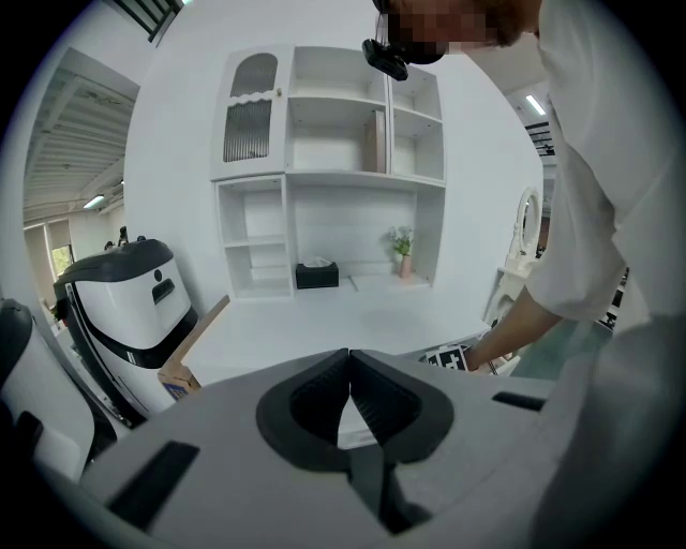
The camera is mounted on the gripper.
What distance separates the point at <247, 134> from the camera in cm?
42.8
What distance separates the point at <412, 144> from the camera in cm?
74.1
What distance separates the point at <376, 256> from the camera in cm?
94.0
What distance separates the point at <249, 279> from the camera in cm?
79.2
